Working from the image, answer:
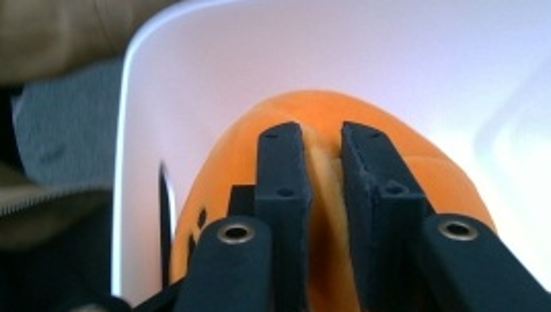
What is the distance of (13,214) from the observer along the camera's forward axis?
12.24 inches

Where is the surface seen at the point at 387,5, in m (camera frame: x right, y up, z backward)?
(0.052, 0.071, -0.204)

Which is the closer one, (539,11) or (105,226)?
(539,11)

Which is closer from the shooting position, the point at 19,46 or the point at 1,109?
the point at 19,46

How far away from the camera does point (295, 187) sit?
8.1 centimetres

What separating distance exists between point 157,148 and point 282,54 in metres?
0.076

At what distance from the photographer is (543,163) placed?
0.294 metres

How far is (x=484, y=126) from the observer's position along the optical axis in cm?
29.2

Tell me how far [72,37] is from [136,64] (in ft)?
0.593

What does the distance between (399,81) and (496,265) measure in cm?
19.7

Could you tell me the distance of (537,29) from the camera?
0.234 m

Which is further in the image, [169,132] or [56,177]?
[56,177]

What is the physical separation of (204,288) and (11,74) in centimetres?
35.9

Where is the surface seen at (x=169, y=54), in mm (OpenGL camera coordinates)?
(-48, 47, -203)

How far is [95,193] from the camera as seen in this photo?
1.121 ft

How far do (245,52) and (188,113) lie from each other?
1.76 inches

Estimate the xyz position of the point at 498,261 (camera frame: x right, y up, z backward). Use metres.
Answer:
(0.032, -0.015, -0.064)

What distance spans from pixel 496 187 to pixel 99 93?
1.184m

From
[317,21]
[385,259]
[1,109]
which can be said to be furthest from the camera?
[1,109]

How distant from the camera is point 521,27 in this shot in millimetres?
231

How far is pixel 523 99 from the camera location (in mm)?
276

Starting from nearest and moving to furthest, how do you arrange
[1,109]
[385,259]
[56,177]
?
[385,259], [1,109], [56,177]

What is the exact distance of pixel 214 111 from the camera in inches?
9.37
